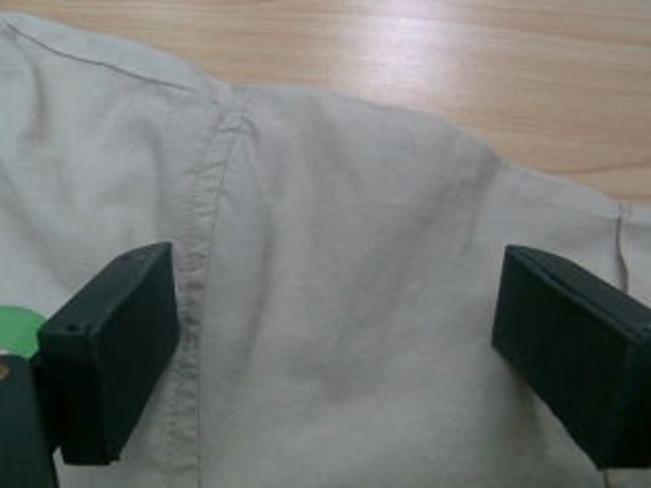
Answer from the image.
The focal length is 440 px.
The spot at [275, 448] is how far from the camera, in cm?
around 8.2 centimeters
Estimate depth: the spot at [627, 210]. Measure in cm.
around 11.3 centimeters
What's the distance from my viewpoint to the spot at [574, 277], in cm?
around 7.8 centimeters
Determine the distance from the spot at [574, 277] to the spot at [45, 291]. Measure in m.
around 0.106 meters
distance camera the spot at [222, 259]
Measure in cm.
around 9.4 centimeters
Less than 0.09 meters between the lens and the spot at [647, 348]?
yep
